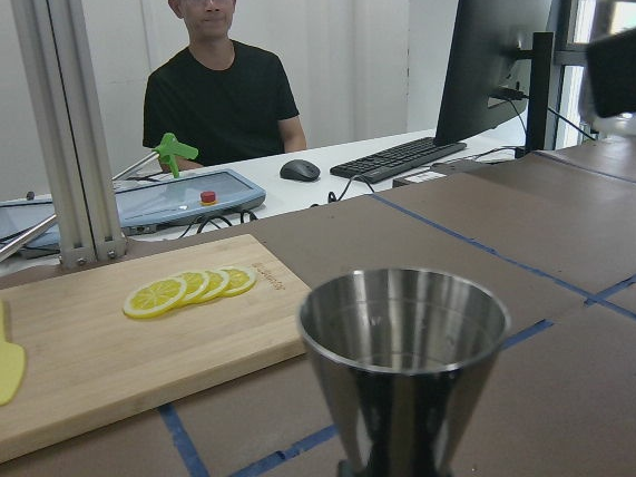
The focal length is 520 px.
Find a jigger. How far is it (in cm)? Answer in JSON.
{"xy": [402, 342], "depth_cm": 14.3}
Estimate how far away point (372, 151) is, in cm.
152.4
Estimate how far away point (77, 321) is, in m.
0.459
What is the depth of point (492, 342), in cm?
12.0
